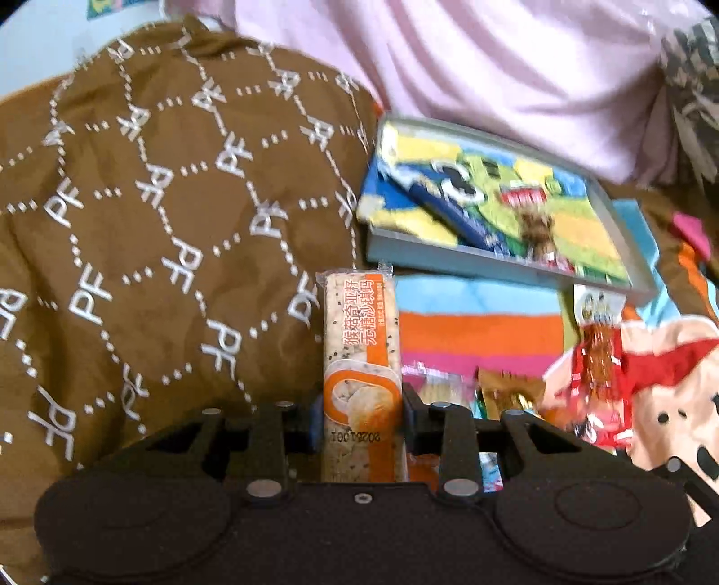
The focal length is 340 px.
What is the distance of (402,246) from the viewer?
10.68 inches

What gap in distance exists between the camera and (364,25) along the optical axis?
0.319 meters

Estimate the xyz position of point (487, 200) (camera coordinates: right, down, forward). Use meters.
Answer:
(0.148, -0.131, 0.365)

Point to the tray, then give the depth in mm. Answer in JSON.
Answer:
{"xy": [494, 259], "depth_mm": 268}

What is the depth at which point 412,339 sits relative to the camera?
0.265 metres

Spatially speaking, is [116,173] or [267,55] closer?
[116,173]

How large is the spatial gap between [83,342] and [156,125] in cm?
18.1

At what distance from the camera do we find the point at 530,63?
1.166ft

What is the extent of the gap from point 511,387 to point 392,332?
0.149 meters

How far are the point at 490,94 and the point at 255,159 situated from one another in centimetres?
35.9

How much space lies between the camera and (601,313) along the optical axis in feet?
0.938

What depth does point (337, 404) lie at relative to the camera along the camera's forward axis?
0.426 feet

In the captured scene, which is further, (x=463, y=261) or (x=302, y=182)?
(x=463, y=261)

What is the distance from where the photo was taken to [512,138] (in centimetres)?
41.7

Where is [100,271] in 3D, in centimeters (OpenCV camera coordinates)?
(-17.1, -2.5, 16.9)

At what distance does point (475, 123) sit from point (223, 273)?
15.91 inches

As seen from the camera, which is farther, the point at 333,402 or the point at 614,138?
the point at 614,138

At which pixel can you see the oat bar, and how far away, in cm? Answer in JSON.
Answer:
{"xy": [360, 360], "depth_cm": 13.8}

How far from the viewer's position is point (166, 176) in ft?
0.694
